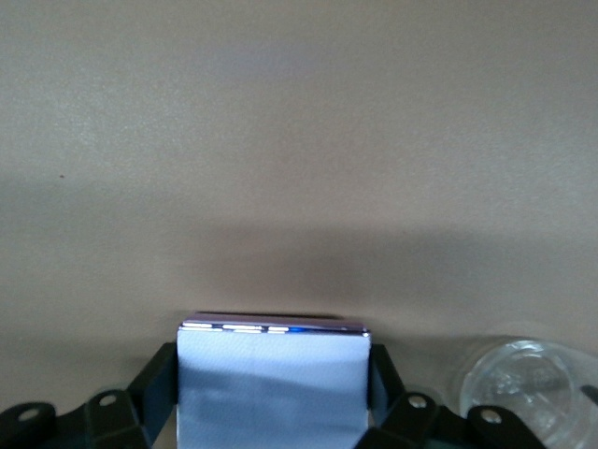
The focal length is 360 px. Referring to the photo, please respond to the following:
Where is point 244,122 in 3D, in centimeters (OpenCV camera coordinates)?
(-2.3, -4.2, 14.7)

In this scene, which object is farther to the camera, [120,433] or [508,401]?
[508,401]

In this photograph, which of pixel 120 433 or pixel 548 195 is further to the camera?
pixel 548 195

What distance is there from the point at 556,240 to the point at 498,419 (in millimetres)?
99

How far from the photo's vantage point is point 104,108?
0.143 metres

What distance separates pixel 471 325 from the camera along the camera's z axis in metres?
0.161

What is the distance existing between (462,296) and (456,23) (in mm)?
116

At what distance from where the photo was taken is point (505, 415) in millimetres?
99

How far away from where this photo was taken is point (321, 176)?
0.151 metres

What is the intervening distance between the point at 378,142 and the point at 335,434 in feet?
0.386

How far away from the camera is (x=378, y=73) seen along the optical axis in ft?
0.486

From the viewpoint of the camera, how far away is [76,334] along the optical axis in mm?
150

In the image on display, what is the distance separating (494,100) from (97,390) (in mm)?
209

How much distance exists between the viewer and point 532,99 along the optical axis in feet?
0.503

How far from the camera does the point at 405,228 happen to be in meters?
0.155

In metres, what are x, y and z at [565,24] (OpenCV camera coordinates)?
(0.111, -0.085, 0.151)

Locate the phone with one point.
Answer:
[273,387]
